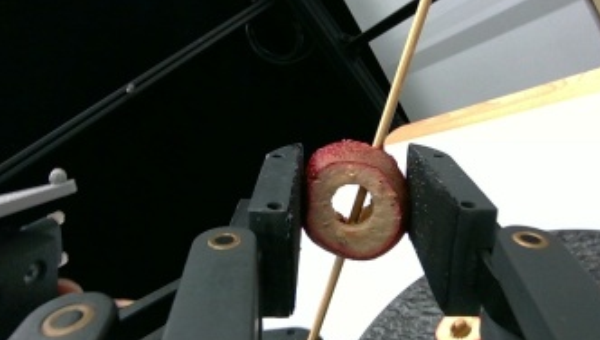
closer one? point column 13, row 116 / point column 329, row 13
Answer:
Point column 13, row 116.
Tell me the distance from the camera to point column 436, row 161. Report lengths in metres.
Answer:
0.09 meters.
How far away does point column 537, row 46 sit from the point where this was shot (metres)?
Answer:
1.38 meters.
